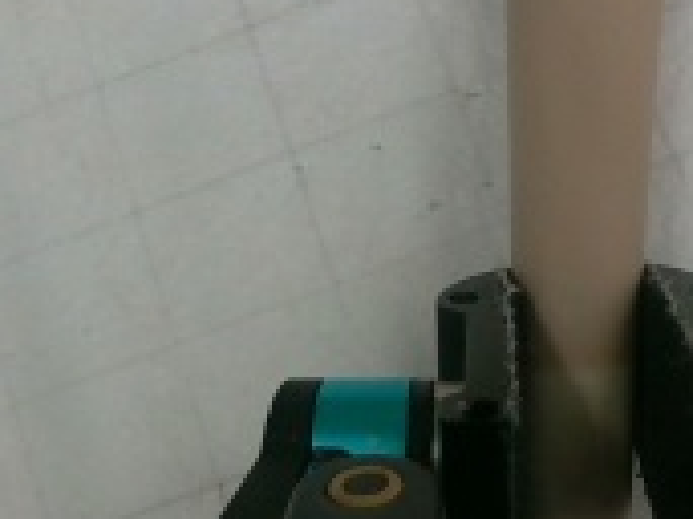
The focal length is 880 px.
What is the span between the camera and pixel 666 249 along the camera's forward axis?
0.107 meters

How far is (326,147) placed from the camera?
121 mm

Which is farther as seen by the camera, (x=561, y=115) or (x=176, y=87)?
(x=176, y=87)

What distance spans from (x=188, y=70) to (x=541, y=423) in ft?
0.236

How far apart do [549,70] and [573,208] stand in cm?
1.4

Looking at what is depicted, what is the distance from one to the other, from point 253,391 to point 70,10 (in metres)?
0.062

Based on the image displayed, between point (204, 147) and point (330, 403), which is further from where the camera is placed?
point (204, 147)

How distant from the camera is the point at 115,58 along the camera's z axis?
0.432ft

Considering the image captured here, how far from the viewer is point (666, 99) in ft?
0.362

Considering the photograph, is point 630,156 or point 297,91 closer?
point 630,156

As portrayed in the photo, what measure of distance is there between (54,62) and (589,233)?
8.4cm

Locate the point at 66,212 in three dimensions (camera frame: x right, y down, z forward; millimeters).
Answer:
(-38, -6, 129)

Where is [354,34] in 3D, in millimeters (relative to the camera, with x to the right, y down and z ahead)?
(2, -31, 123)

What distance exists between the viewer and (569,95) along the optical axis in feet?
0.286

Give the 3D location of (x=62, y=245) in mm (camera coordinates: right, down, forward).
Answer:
(-38, -2, 128)

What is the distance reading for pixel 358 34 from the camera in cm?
12.3

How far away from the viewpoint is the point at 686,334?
2.93 inches

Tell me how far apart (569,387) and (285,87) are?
0.060 meters

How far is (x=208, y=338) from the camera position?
12.0cm

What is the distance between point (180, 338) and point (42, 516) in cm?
3.0

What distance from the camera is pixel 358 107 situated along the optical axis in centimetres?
12.1
